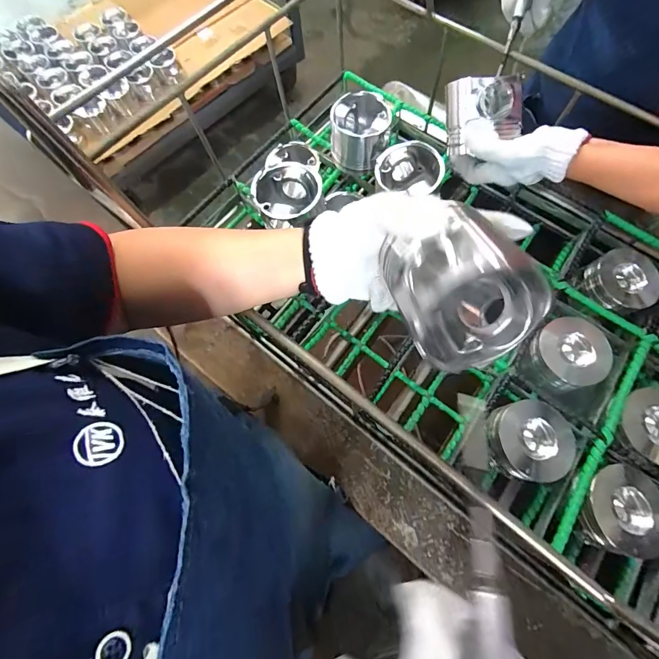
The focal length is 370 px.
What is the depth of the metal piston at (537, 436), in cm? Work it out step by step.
Opposite edges: (487, 443), (577, 443)
Physical size ≈ 11.7 cm
Size in pixels = 577 − 487 = 90 px
Depth = focal length × physical size / size in pixels = 370 × 11.7 / 90 = 48.1 cm
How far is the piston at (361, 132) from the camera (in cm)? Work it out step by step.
Opposite edges: (361, 90), (361, 173)
Physical size ≈ 13.4 cm
Size in pixels = 173 − 90 = 83 px
Depth = focal length × physical size / size in pixels = 370 × 13.4 / 83 = 59.7 cm
